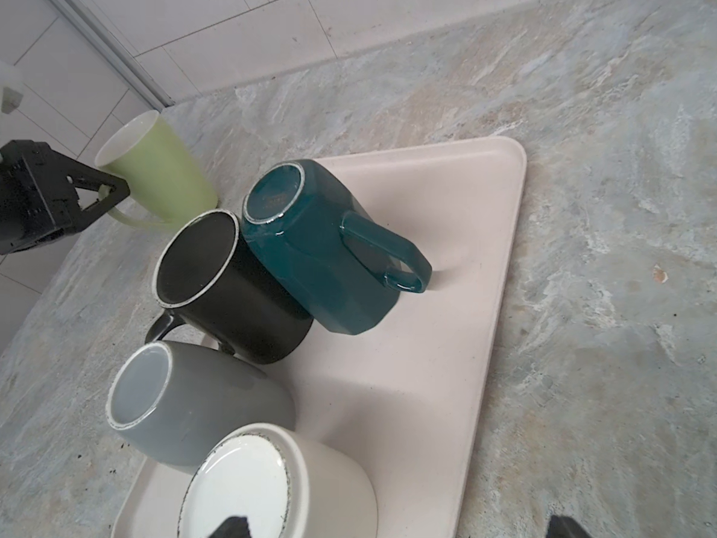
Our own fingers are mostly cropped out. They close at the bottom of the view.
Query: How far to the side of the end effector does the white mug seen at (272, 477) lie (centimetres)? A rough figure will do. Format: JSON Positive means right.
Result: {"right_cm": -6}
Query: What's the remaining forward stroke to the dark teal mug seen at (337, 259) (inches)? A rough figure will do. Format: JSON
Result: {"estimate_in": 8}
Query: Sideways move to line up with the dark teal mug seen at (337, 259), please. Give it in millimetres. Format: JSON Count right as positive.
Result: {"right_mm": -42}
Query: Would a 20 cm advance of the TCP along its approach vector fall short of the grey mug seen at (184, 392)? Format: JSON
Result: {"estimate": false}
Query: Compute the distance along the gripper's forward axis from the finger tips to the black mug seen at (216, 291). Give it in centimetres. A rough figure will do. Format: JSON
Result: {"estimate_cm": 19}
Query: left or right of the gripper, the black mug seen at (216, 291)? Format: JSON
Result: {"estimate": "left"}
